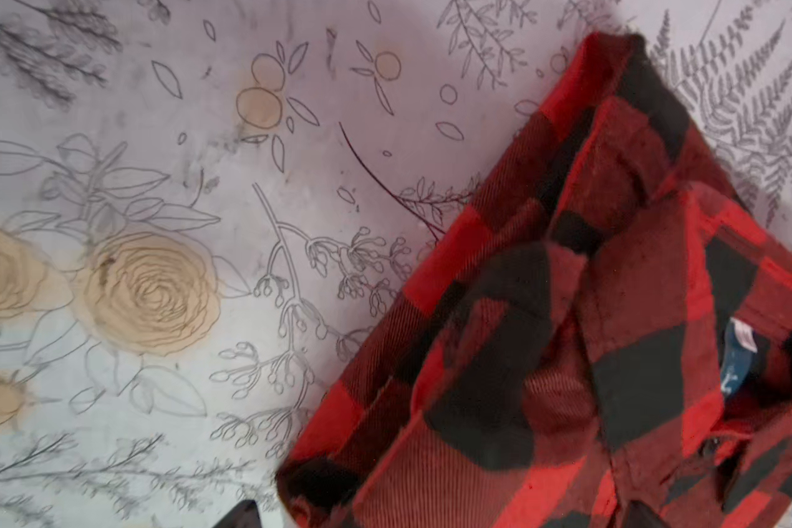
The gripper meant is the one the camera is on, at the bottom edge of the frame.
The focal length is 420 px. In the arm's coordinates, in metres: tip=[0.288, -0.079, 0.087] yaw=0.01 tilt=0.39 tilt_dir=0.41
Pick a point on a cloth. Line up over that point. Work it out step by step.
Cloth: pixel (525, 403)
Spot straight below the gripper: (425, 484)
Error right in the picture: about 0.030 m
Error up in the picture: about 0.013 m
Picture right, in the arm's axes = (cos(yaw), sin(yaw)) = (cos(0.01), sin(0.01)) = (1.000, 0.010)
Picture up, in the arm's axes = (-sin(yaw), cos(yaw)) = (-0.010, 1.000)
Move = error right * picture right + error up * picture up = 0.030 * (1.000, 0.010) + 0.013 * (-0.010, 1.000) = (0.030, 0.013) m
Target = tip + move = (0.288, -0.079) + (0.030, 0.013) = (0.318, -0.066) m
Length of the move = sqrt(0.030^2 + 0.013^2) = 0.033 m
Lined up before the move (within 0.02 m)? 0.033 >= 0.02, so no
